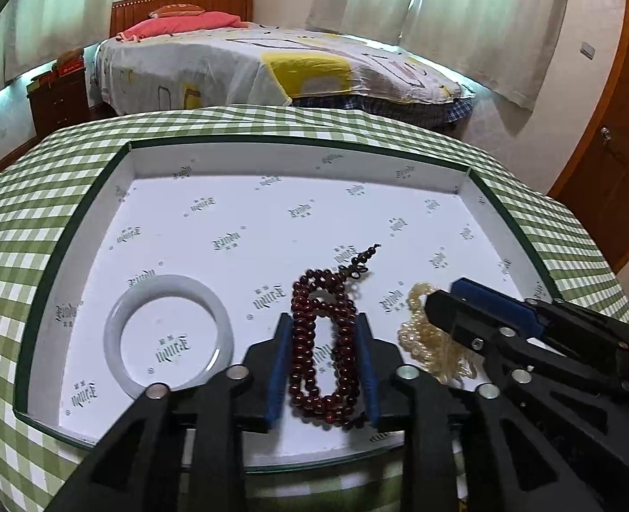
Would pixel [528, 188] be farther from the viewpoint than pixel [306, 288]? Return a boolean.
true
Depth-wise, pixel [379, 448] or pixel [141, 115]: which comes first?
pixel [379, 448]
Estimate depth: pixel [221, 101]. A rough figure will do.
43 cm
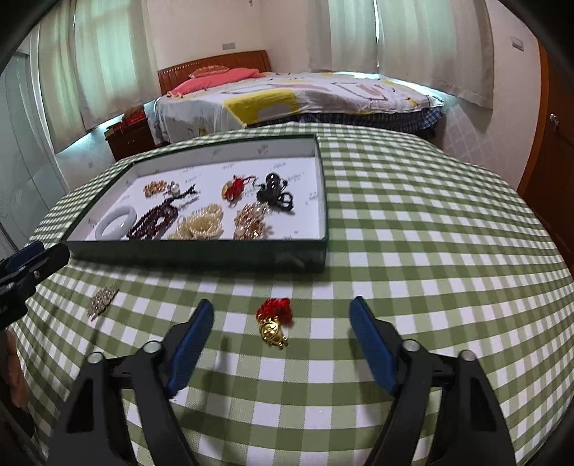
Would pixel [336, 351] be farther from the viewpoint than pixel [465, 234]? Return a boolean.
false
Depth-wise, pixel [386, 394] or pixel [247, 70]: which comes first?
pixel [386, 394]
Estimate depth: pixel [377, 386]. A rough figure will do.
10 cm
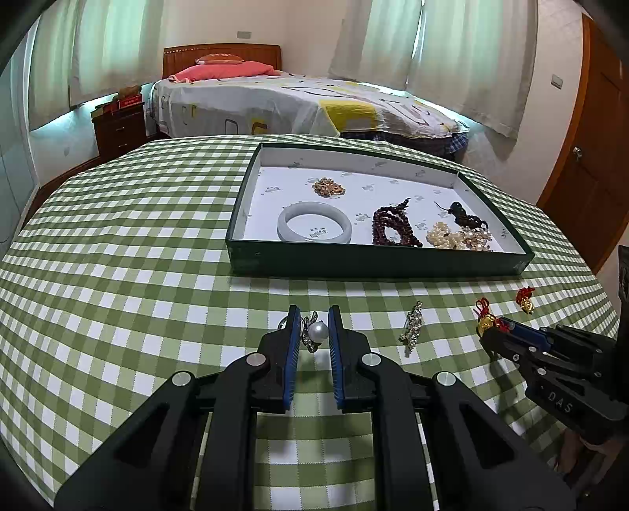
Would pixel [177, 436] be farther from the viewpoint than pixel [191, 250]? Return a boolean.
false
Depth-wise, pixel [387, 274] or pixel [217, 103]: which comes first?
pixel [387, 274]
Estimate depth: pixel [136, 232]. A rough figure will do.
20 cm
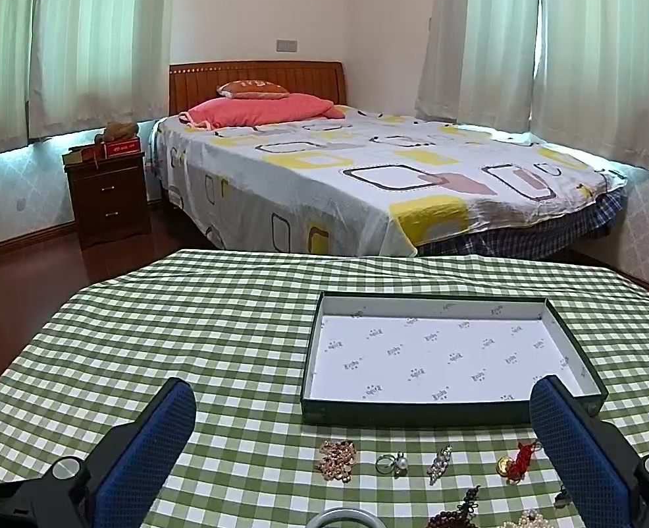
Would pixel [257, 181] be farther from the viewpoint than pixel [595, 340]? Return a boolean.
true
Depth-wise, pixel [422, 108] or pixel [513, 160]: which comes first?
pixel [513, 160]
Estimate depth: pixel [79, 397]. A rough figure will do.
40 cm
